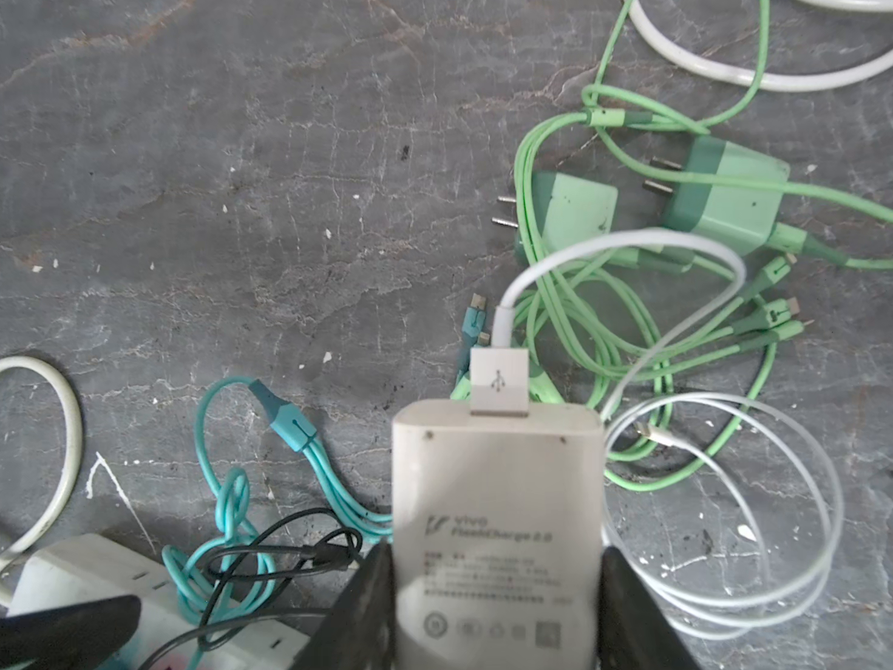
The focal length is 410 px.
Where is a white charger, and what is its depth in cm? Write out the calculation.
Position in the image: (496, 471)
Edges: (392, 507), (603, 507)
Span in the image = 603 - 392 = 211 px
Real span ≈ 4.3 cm
Depth = focal length × real span / span in the image = 410 × 4.3 / 211 = 8.4 cm
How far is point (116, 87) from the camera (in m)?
0.280
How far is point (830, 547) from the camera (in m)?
0.187
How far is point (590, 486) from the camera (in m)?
0.082
